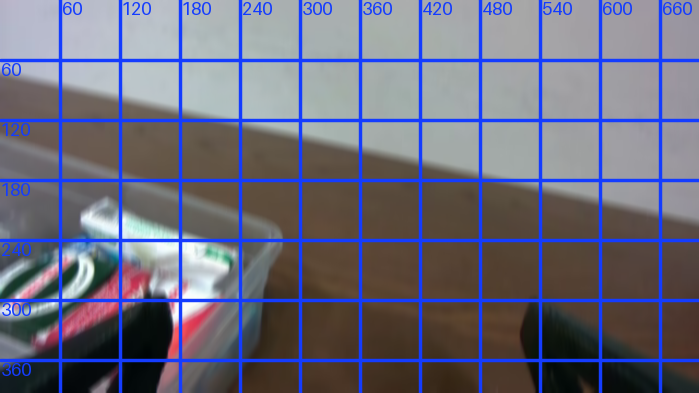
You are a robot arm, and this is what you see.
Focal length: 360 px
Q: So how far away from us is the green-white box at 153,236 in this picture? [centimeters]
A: Approx. 23.5 cm.
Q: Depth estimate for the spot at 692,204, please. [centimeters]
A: Approx. 54.9 cm.
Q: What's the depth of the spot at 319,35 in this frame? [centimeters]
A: Approx. 53.8 cm.
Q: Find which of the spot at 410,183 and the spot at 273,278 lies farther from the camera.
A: The spot at 410,183.
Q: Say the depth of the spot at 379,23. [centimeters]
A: Approx. 51.3 cm.
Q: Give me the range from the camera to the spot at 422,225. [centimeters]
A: Approx. 44.6 cm.
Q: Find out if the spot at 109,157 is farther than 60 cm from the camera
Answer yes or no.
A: No.
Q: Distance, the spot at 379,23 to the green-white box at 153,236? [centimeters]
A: Approx. 43.0 cm.
